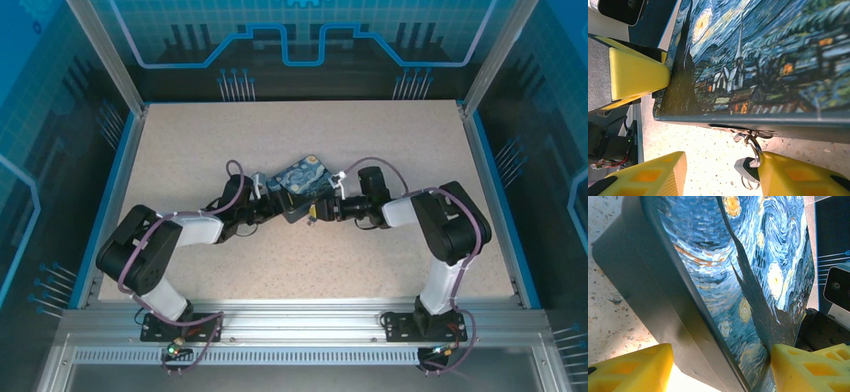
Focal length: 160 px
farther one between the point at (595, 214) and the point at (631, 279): the point at (595, 214)
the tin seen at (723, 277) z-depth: 0.06 metres
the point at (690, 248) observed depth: 0.05 metres
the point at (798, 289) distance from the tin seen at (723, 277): 0.10 metres
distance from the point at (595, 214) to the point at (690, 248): 0.08 metres
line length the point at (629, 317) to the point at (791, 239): 0.13 metres
